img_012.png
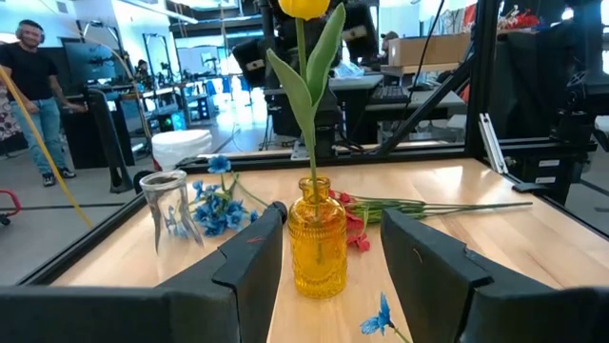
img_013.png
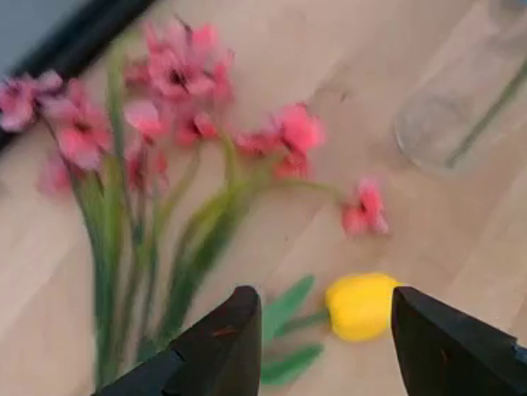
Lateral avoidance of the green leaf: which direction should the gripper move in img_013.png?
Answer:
Right.
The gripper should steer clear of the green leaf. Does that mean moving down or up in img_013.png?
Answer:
Up.
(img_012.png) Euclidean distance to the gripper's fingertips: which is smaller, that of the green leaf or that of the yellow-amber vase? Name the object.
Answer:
The green leaf.
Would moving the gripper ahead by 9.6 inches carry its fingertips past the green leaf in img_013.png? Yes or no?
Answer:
Yes.
